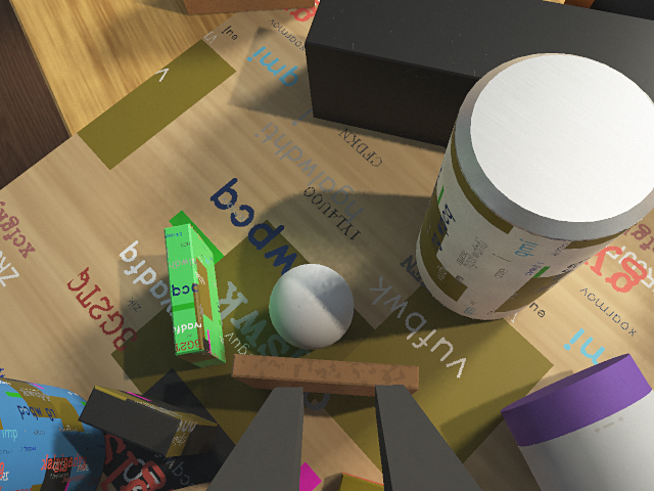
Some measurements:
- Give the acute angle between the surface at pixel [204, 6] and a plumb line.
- 0°
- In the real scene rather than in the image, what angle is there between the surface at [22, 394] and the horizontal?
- 90°
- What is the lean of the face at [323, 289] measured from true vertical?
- 68°
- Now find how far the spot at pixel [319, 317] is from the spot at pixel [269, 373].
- 36 mm
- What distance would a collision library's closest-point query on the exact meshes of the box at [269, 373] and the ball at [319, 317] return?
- 9 mm
